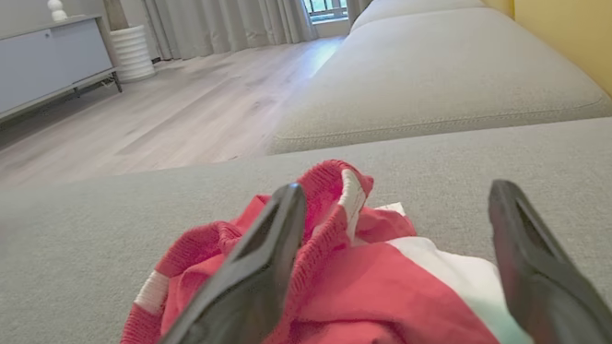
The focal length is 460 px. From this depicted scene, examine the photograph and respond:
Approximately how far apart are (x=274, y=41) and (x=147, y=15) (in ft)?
3.60

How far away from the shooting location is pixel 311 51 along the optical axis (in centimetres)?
338.0

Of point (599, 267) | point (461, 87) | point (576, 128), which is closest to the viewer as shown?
point (599, 267)

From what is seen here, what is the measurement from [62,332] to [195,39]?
408.2cm

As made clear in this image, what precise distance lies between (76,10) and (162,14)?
801 millimetres

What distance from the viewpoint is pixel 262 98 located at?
239.6cm

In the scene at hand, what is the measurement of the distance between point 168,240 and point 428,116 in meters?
0.42

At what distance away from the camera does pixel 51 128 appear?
2.63 meters

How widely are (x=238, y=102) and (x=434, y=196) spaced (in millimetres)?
2105

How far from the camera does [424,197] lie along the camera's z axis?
1.159ft

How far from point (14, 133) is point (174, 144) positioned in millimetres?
1252

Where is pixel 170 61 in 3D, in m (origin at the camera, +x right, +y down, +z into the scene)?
(-1.147, -0.962, 4.173)

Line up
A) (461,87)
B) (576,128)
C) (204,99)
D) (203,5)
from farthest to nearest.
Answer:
(203,5) → (204,99) → (461,87) → (576,128)

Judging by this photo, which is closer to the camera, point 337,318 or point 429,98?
point 337,318

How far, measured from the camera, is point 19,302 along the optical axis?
362 mm

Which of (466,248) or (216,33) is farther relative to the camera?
(216,33)

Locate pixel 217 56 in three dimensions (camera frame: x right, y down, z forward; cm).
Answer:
(-70.3, -94.4, 387.2)

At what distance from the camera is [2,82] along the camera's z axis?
2.41 metres

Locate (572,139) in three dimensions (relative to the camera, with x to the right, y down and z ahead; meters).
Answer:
(0.258, -0.031, 0.403)

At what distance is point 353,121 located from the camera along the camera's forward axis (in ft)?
2.32

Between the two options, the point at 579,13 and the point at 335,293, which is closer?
the point at 335,293

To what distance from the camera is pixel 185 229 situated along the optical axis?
398 mm

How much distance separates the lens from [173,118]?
7.683 ft
